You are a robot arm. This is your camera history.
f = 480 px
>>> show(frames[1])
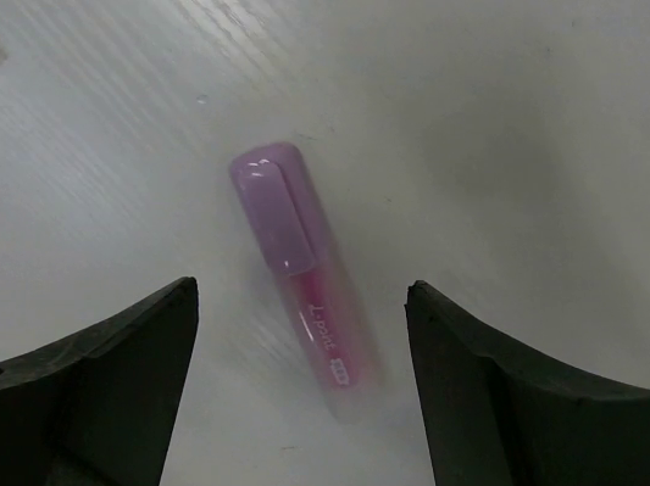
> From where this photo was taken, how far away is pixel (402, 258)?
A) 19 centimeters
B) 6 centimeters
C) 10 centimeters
A
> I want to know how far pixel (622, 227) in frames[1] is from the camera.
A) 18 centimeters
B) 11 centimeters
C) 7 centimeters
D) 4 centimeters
A
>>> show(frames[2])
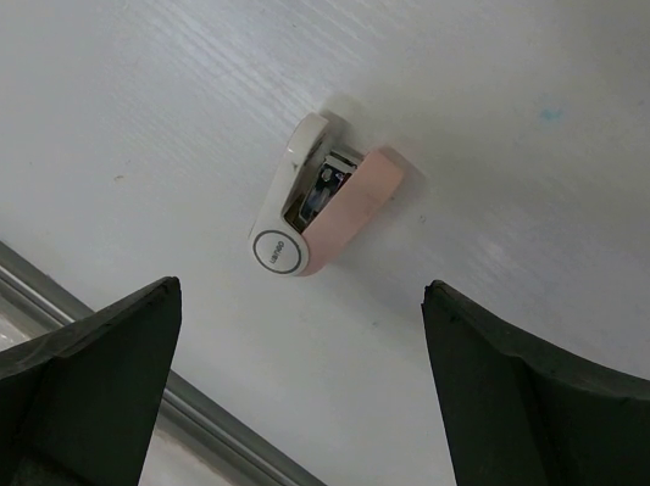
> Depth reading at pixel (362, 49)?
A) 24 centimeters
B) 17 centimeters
B
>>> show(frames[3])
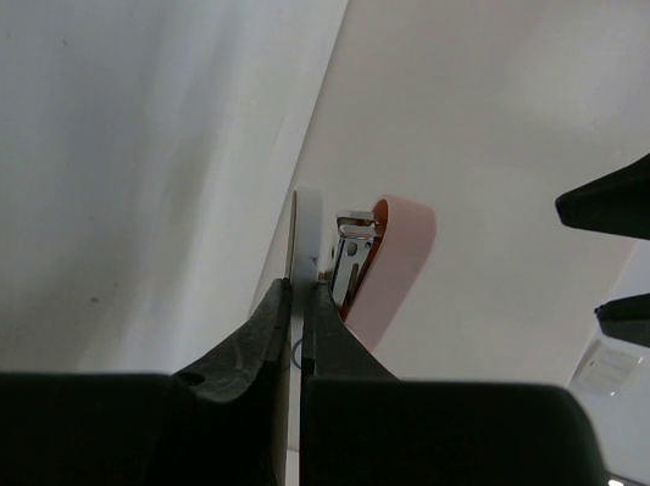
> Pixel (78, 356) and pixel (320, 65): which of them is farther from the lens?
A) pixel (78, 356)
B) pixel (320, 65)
B
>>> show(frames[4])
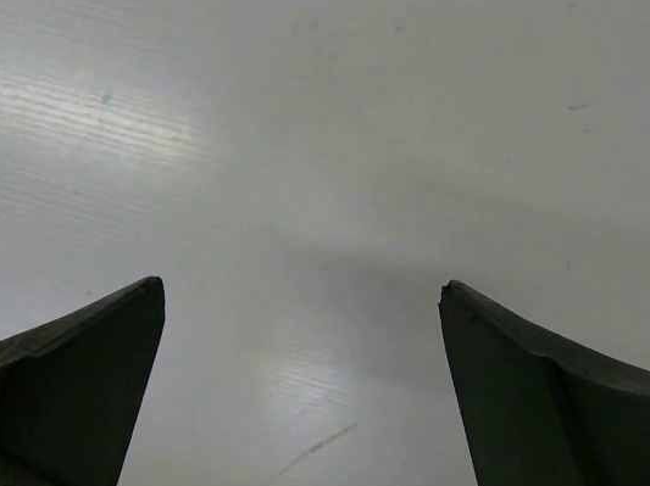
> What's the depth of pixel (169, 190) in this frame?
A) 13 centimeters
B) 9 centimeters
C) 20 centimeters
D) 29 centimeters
D
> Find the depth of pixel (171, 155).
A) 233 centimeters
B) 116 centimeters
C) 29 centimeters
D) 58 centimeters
C
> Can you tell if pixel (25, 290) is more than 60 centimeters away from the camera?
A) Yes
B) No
B
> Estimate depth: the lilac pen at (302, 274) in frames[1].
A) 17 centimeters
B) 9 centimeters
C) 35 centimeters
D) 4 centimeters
A
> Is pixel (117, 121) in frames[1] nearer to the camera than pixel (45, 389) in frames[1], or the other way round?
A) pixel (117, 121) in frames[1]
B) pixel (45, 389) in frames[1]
B
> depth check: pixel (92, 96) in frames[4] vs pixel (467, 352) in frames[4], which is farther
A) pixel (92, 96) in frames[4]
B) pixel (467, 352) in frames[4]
A
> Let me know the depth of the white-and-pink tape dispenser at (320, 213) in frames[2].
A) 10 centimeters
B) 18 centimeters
B
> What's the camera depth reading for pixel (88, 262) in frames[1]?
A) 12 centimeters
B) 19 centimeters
B
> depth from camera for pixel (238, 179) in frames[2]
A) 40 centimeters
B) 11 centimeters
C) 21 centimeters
C
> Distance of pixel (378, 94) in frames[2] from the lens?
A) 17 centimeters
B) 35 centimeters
A
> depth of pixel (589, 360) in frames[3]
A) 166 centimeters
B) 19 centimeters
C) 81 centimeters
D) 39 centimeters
C
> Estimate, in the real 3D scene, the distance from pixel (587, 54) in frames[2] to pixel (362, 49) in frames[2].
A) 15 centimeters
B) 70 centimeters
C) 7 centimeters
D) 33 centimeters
C
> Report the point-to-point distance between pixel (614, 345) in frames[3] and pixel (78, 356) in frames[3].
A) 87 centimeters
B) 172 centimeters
A
